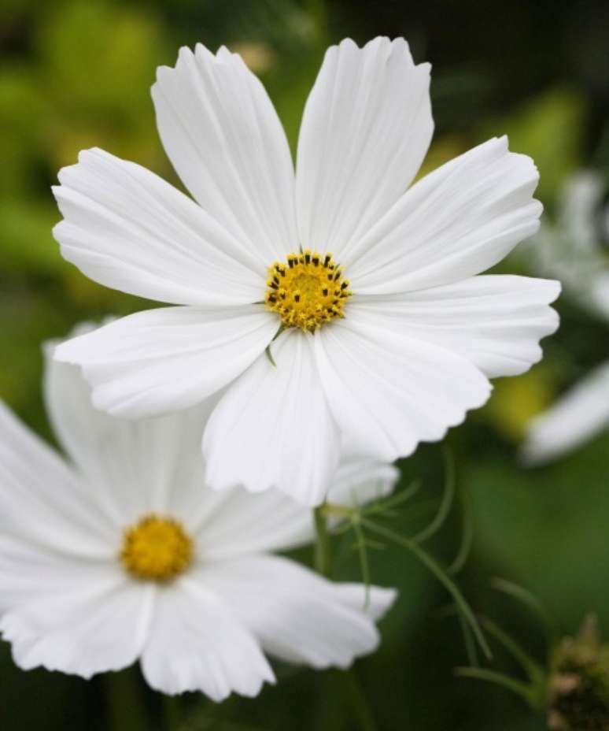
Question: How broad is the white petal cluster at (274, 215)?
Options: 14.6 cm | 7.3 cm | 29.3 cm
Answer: 7.3 cm

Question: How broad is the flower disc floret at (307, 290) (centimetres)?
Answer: 1.3 cm.

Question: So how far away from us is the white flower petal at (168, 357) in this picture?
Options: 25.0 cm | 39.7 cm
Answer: 25.0 cm

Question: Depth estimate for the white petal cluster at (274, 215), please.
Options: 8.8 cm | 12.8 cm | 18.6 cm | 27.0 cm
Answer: 27.0 cm

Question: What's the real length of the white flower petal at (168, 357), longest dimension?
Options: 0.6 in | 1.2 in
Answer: 1.2 in

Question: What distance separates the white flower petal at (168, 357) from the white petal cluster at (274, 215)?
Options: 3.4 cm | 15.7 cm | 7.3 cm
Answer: 3.4 cm

